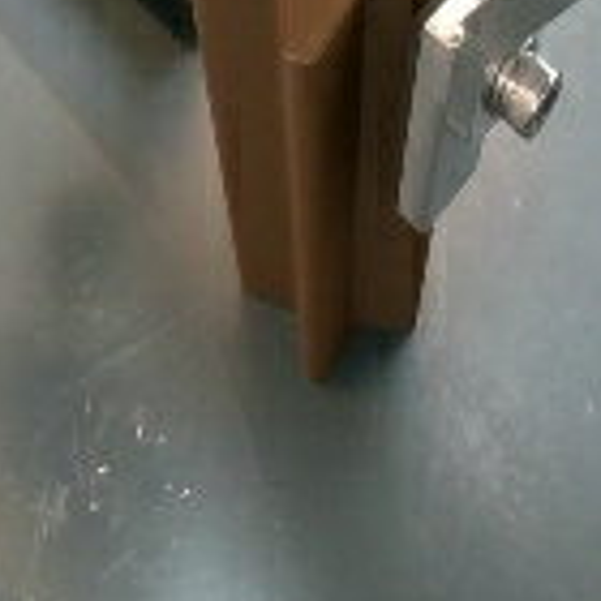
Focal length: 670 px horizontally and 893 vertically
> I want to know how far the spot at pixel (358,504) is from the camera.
That's 18.3 centimetres.
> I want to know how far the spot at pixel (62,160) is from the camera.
That's 23.0 centimetres.
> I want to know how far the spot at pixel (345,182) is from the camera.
That's 14.2 centimetres.
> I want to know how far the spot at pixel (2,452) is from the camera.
That's 19.4 centimetres.
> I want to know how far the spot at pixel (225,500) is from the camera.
That's 18.6 centimetres.
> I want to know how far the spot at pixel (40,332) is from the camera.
That's 20.7 centimetres.
